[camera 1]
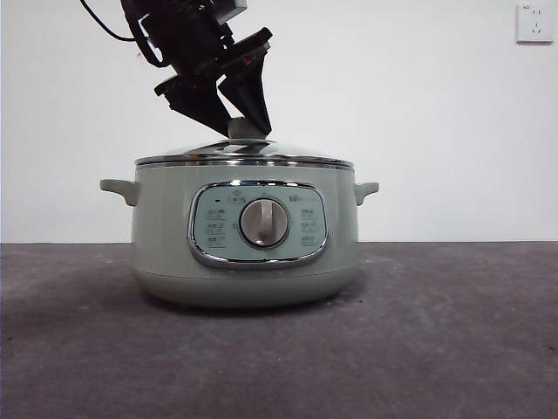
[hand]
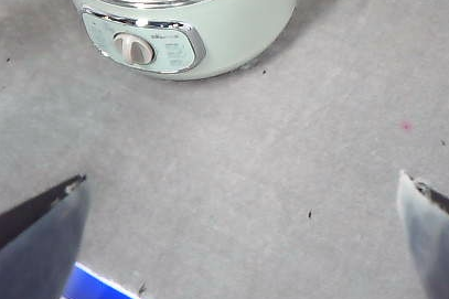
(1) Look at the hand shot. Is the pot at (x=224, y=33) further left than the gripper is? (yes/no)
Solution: yes
